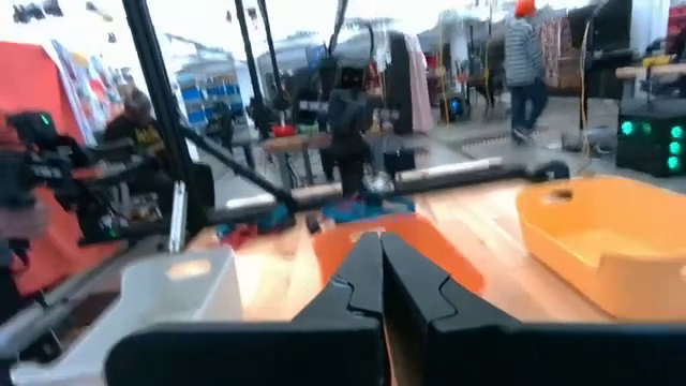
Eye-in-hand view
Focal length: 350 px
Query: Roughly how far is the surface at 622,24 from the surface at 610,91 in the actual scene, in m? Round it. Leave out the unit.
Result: 0.7
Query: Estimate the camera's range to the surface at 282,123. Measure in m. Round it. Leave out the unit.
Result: 2.4
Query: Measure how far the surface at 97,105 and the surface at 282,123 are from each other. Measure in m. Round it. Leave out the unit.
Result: 1.5
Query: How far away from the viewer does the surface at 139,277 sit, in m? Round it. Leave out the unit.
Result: 0.4
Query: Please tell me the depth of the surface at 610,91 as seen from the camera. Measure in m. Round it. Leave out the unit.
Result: 3.9
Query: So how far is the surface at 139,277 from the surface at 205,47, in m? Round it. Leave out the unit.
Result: 4.3
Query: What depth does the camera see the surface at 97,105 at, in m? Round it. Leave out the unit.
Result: 2.7
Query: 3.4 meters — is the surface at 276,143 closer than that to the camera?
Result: yep
